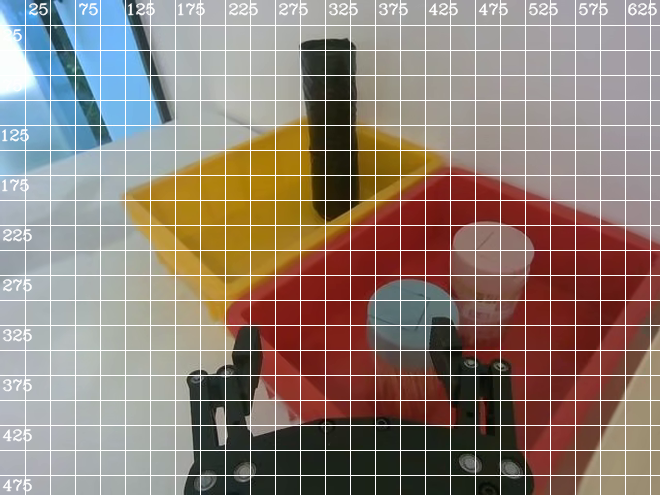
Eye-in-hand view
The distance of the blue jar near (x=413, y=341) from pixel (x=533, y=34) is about 9 in.
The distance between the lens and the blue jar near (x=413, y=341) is 8 in.
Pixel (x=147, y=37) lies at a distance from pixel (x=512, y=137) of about 28 in.
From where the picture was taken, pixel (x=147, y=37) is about 29 in away.
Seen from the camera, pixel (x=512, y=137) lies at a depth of 12 in.
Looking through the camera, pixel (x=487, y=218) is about 13 in away.
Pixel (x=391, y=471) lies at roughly 4 in from the camera.
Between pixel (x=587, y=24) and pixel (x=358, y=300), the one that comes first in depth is pixel (x=587, y=24).
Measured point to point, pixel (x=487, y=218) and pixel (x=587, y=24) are 6 in apart.
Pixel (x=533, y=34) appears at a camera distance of 11 in.
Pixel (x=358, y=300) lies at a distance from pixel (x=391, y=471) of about 9 in.
